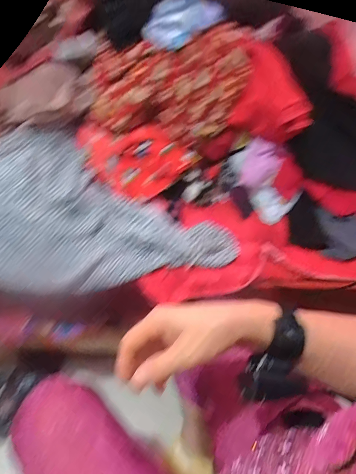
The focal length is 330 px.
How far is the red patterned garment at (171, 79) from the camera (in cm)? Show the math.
Opposite edges: (92, 74), (251, 73)
Actual size ~ 28.1 cm
Size in pixels = sqrt((251 - 92)**2 + (74 - 73)**2) = 159 px
Depth = focal length * actual size / size in pixels = 330 * 28.1 / 159 = 58.3 cm
